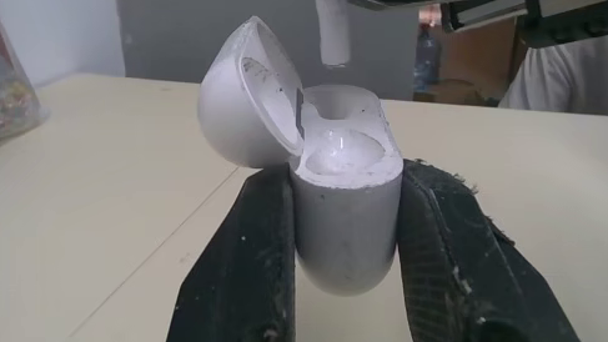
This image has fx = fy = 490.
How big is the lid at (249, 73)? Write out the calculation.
Physical size ≈ 2.9 cm
Opposite edges: (248, 21), (251, 167)
Size in the image = √((251 - 248)² + (167 - 21)²) = 146 px
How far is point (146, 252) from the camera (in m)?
0.330
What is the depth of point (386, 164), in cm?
8.5
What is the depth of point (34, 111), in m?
0.538
